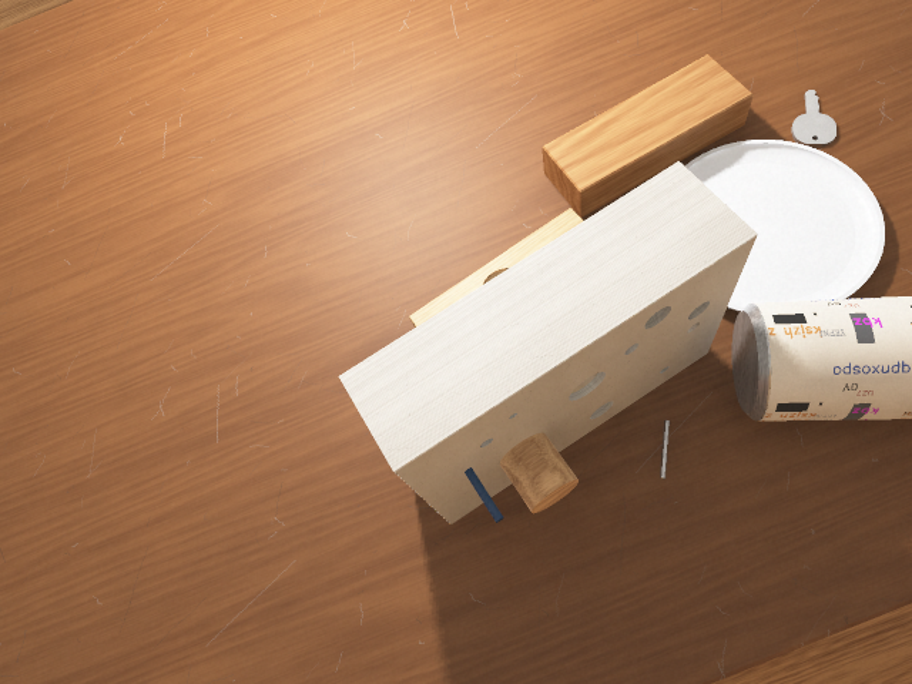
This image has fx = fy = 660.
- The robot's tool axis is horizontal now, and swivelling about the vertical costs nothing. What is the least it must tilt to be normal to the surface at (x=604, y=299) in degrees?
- 90°
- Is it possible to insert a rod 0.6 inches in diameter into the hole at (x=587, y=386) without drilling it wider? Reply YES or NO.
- YES
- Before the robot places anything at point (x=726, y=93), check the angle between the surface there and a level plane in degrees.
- 0°
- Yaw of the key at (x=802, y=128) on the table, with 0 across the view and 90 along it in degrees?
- 81°
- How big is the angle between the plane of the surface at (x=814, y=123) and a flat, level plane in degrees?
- 0°
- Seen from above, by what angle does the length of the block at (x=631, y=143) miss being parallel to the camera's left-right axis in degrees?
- 29°
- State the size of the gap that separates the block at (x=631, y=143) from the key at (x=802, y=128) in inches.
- 1.2 inches
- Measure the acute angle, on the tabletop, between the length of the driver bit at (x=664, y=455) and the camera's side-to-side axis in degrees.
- 78°
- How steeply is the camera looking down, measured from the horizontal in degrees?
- 63°
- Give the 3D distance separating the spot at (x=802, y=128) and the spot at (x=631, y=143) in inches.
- 5.0 inches
